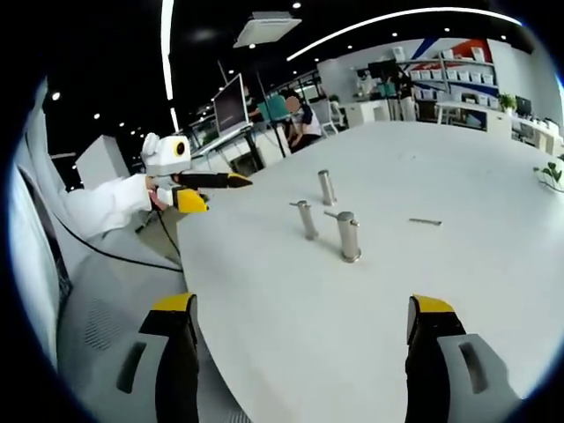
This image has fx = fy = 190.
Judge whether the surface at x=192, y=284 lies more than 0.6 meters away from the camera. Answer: Nope.
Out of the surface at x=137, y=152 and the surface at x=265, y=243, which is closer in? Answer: surface at x=265, y=243
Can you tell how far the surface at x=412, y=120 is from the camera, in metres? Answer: 3.01
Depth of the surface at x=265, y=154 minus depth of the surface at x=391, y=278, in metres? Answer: 1.98
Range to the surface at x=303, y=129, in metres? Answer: 2.29
